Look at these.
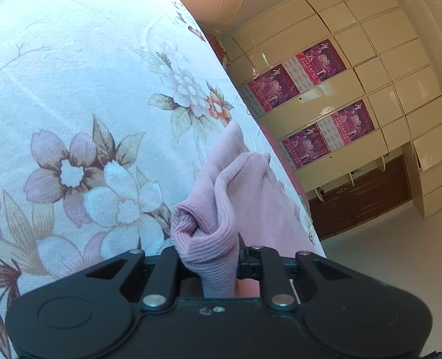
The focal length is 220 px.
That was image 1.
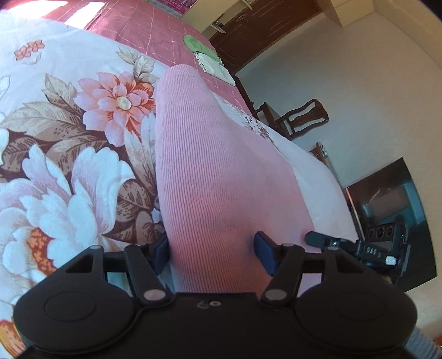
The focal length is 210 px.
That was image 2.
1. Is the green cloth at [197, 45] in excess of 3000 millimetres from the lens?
No
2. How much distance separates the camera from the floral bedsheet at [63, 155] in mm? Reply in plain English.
106 millimetres, roughly.
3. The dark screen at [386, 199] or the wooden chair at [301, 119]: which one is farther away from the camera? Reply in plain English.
The wooden chair is further away.
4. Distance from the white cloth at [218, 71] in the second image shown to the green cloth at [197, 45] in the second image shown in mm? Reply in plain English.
Approximately 242 millimetres.
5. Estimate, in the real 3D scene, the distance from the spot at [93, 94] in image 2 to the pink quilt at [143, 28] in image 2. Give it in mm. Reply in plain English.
They're about 1020 millimetres apart.
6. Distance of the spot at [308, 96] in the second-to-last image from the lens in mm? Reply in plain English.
2094 millimetres.
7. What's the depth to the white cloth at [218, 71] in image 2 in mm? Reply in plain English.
Depth: 1116 millimetres.
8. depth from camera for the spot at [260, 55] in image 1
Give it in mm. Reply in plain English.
That's 2033 millimetres.
